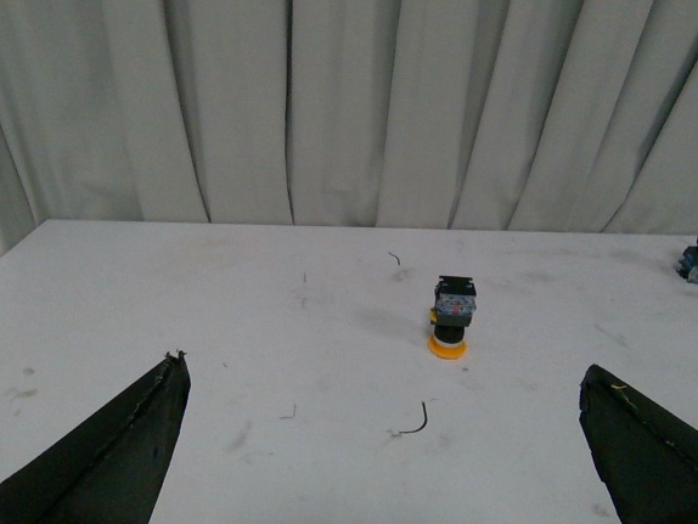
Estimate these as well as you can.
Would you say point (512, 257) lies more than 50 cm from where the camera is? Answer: Yes
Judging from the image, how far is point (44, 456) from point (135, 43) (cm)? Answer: 57.4
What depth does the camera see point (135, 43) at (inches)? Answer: 21.0
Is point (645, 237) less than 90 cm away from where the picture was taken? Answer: Yes
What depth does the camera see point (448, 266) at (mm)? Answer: 626
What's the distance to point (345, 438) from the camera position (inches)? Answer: 15.4
